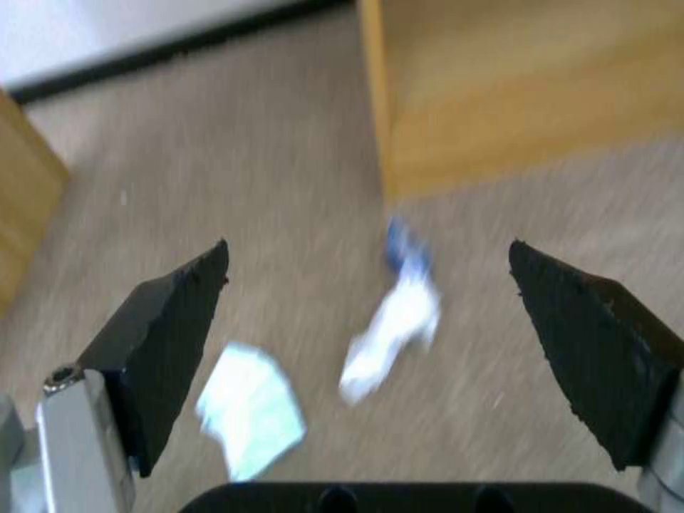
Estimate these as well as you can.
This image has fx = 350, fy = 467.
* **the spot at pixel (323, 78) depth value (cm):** 68.9
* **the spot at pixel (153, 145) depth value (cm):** 70.0
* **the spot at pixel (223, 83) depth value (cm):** 76.2
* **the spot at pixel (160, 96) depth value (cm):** 79.1
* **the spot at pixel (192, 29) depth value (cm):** 83.1
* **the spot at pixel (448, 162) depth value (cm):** 46.4
